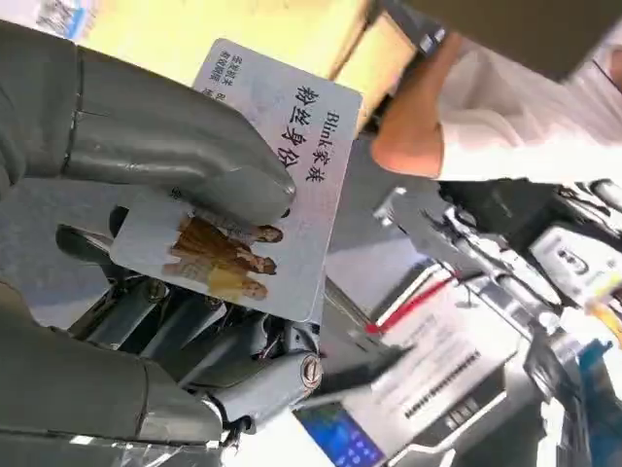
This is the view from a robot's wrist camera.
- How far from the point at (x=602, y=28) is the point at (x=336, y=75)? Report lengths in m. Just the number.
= 0.334
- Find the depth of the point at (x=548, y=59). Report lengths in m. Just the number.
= 0.316
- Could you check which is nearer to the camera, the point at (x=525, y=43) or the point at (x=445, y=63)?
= point at (x=525, y=43)
